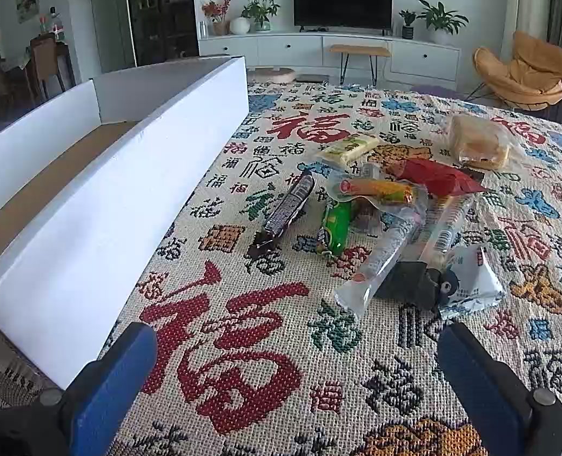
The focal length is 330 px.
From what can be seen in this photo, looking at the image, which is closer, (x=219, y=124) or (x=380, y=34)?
(x=219, y=124)

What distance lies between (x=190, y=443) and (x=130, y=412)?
4.3cm

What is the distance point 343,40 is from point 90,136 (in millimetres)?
2524

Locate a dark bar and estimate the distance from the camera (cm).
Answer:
(288, 206), 28.4 cm

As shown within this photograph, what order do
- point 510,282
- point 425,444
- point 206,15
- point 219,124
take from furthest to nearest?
point 206,15 → point 219,124 → point 510,282 → point 425,444

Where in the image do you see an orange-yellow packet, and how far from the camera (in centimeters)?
(377, 190), 27.4 centimeters

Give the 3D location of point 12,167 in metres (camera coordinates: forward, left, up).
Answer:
(0.353, 0.383, 0.086)

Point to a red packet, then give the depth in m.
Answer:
(440, 177), 0.286 m

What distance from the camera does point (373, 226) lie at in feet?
0.926

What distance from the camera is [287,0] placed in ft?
8.054

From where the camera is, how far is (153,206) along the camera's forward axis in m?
0.262

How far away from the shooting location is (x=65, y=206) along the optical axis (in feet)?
0.527

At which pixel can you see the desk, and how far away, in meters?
[561,161], 0.395 meters

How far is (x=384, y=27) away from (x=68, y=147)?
2.781 metres

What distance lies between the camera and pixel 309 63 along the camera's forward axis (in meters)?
2.620

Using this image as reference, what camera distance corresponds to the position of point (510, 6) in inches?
69.61

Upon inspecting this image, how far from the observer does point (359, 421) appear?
0.515ft

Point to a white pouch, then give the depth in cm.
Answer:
[472,282], 19.5 cm

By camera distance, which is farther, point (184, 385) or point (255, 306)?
point (255, 306)

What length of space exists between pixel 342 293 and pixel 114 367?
0.523 feet

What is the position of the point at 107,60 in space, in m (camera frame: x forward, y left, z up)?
(3.420, 2.220, 2.111)

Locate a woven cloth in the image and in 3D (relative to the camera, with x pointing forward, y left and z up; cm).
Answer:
[237, 360], at (19.2, 2.7, -8.1)

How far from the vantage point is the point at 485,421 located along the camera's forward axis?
0.065 meters
